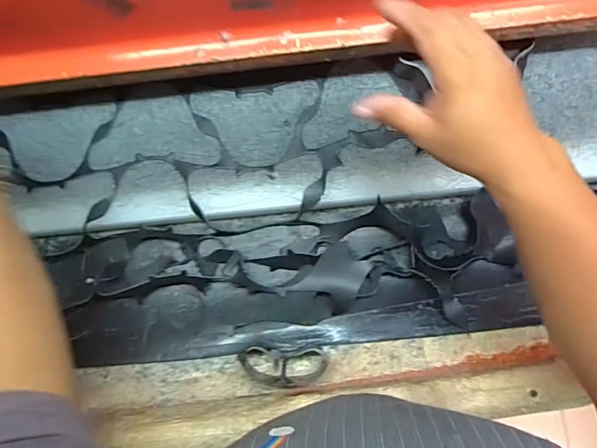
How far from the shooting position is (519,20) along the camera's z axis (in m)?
0.432

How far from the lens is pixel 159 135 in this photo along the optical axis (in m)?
0.485

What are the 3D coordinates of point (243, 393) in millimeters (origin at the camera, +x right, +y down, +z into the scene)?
(-55, 172, 461)

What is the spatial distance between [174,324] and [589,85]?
0.511 metres

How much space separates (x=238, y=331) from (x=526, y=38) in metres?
0.421

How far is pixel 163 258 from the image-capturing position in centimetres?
51.1

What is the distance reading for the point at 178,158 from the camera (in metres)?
0.481

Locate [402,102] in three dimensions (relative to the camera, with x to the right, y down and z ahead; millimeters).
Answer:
(75, -87, 327)

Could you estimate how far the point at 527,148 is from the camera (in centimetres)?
30.6

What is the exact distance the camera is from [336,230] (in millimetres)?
503

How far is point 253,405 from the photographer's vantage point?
44.2cm

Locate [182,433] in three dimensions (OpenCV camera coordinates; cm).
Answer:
(-10.9, 19.6, 42.5)

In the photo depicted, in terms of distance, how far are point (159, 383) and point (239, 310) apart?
0.107m

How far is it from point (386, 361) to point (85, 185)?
363mm

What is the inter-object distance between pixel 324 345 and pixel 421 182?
0.646 feet

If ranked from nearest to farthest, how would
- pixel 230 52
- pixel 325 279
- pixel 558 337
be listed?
pixel 558 337, pixel 230 52, pixel 325 279

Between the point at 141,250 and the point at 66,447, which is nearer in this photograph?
the point at 66,447

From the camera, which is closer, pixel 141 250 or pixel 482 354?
pixel 482 354

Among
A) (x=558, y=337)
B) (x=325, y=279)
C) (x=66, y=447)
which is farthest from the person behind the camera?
(x=325, y=279)

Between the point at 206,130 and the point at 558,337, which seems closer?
the point at 558,337

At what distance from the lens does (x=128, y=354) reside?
469mm

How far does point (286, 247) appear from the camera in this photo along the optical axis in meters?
0.500

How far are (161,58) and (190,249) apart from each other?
198 mm
